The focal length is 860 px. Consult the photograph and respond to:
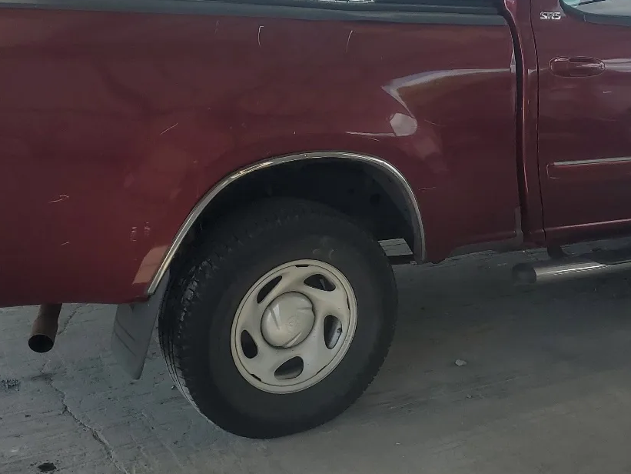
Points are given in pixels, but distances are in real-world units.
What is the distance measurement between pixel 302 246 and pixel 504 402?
1093mm

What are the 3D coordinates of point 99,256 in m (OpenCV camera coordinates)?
(-0.62, 0.05, 2.59)

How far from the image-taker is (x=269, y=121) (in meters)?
2.66

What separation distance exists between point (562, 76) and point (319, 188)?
39.9 inches

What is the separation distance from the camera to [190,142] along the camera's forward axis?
2566 mm

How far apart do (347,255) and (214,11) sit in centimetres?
92

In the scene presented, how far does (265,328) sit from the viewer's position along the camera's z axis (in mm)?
2940

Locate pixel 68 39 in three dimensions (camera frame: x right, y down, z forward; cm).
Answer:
(-66, -53, 235)

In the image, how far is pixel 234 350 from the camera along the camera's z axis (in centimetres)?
289

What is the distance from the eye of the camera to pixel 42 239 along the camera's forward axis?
251 cm

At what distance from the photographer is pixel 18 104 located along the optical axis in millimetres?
2344

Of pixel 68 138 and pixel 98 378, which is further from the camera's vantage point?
pixel 98 378

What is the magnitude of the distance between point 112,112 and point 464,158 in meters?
1.25

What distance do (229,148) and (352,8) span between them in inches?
24.7

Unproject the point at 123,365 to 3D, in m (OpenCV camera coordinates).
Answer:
(-0.63, 0.41, 2.95)

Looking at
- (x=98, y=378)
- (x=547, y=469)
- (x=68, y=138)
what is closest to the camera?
(x=68, y=138)

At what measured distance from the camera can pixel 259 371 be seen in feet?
9.73

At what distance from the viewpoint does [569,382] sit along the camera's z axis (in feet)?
11.4

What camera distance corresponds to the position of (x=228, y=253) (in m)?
2.76

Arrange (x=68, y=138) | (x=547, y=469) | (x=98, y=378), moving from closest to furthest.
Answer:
1. (x=68, y=138)
2. (x=547, y=469)
3. (x=98, y=378)

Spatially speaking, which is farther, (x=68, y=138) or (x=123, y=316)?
(x=123, y=316)

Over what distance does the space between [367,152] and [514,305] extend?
5.71ft

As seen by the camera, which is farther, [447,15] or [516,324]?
[516,324]
